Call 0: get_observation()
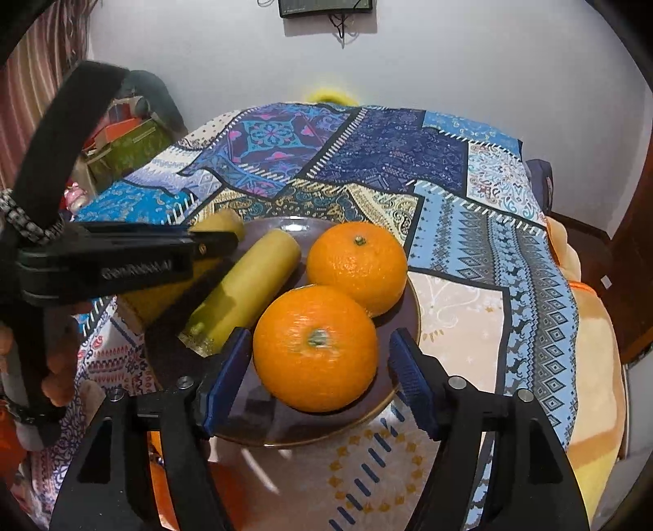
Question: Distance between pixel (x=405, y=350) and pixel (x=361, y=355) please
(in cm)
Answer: They're about 2.4 cm apart.

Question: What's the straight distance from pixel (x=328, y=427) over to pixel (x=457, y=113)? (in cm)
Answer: That's roughly 128.0 cm.

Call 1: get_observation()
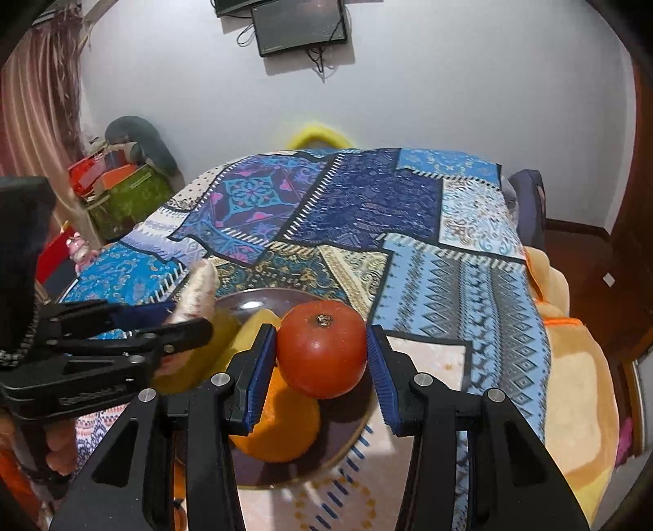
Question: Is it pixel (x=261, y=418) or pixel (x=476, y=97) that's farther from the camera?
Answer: Pixel (x=476, y=97) is the more distant one.

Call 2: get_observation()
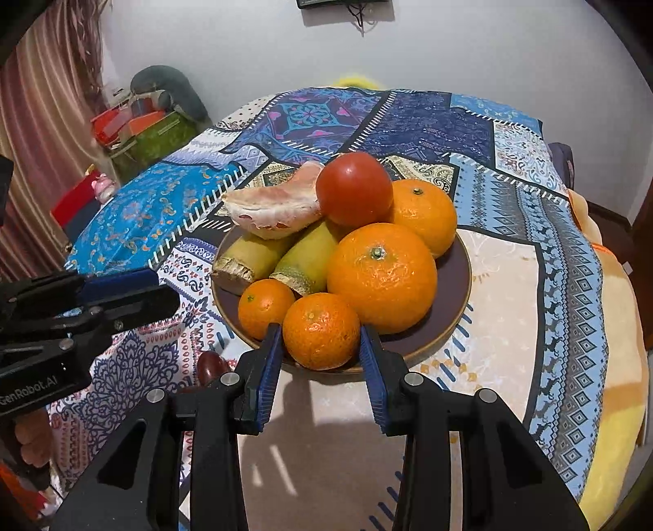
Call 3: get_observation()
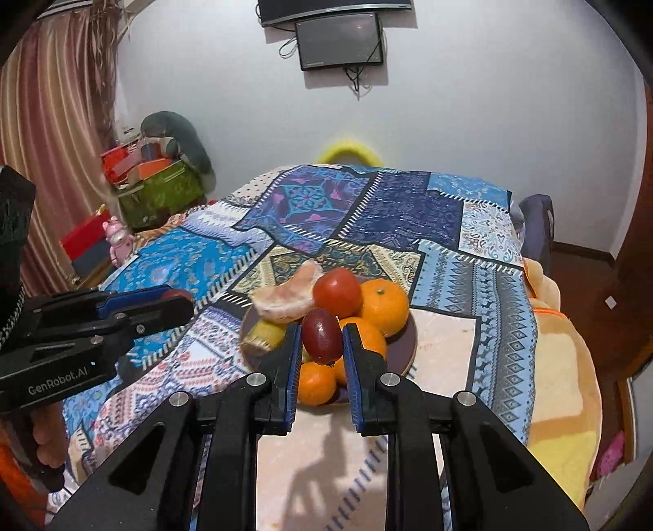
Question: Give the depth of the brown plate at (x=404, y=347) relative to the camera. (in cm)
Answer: Around 24.2 cm.

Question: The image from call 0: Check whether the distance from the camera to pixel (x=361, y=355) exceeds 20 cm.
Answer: No

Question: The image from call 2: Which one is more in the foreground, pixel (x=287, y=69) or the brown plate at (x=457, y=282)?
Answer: The brown plate at (x=457, y=282) is in front.

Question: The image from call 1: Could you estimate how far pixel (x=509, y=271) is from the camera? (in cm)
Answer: It's 23.9 cm away.

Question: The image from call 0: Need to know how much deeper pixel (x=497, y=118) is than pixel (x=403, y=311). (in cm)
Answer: Around 64.7 cm deeper.

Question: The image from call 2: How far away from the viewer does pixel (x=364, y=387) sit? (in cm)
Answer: Approximately 13.0 cm.

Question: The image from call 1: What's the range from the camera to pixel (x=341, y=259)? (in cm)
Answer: Roughly 29.1 cm from the viewpoint.

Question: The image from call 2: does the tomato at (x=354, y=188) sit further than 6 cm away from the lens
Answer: Yes

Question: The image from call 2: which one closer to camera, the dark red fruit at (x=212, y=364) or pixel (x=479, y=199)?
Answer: It looks like the dark red fruit at (x=212, y=364) is nearer.

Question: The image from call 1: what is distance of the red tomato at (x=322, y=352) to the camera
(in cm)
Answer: The depth is 10.2 cm.

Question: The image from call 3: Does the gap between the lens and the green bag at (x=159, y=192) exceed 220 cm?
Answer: No

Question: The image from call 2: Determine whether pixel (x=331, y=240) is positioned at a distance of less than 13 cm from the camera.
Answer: No

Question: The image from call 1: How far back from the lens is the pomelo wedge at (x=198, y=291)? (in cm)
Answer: Maybe 16.2 cm.

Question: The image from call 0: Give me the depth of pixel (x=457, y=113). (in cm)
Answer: It's 87.2 cm away.

